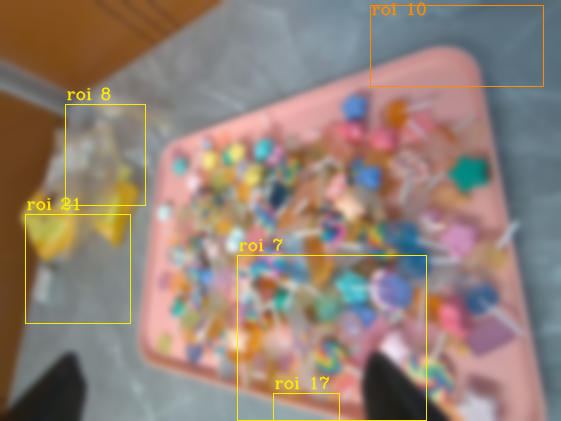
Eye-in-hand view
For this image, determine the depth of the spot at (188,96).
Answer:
roughly 0.492 m
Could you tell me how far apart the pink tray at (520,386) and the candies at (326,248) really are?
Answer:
roughly 0.134 m
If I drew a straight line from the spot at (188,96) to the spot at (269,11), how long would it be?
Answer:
roughly 0.161 m
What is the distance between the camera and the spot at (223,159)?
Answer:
roughly 0.420 m
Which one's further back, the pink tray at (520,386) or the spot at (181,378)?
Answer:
the spot at (181,378)
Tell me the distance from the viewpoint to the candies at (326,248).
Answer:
roughly 0.290 m
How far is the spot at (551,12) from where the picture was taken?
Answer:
roughly 0.273 m
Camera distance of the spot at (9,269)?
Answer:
roughly 0.639 m
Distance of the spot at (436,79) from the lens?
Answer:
roughly 0.303 m
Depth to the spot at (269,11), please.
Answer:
roughly 0.434 m
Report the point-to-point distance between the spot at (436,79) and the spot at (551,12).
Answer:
roughly 0.080 m
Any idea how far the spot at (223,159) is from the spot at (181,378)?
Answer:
roughly 0.240 m
